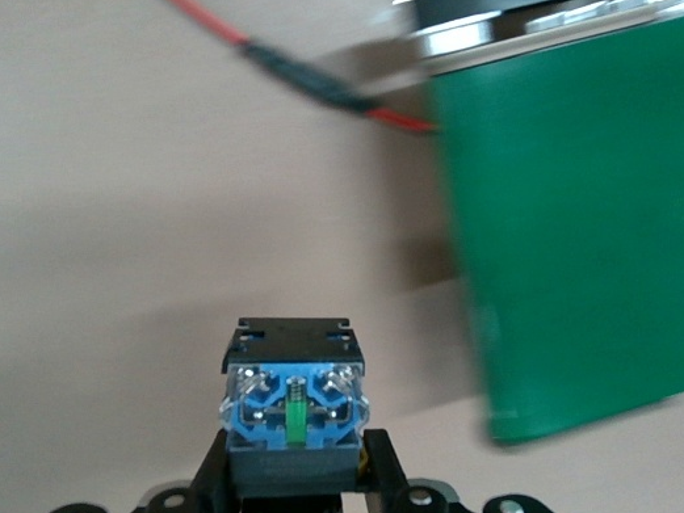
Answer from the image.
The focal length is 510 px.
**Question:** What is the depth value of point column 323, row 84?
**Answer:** It's 0.220 meters away.

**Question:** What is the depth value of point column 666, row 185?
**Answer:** It's 0.186 meters away.

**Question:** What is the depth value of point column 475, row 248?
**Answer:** It's 0.185 meters away.

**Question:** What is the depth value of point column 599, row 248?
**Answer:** It's 0.189 meters away.

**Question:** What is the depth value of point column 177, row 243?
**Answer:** It's 0.232 meters away.

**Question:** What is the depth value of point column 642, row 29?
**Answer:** It's 0.168 meters away.

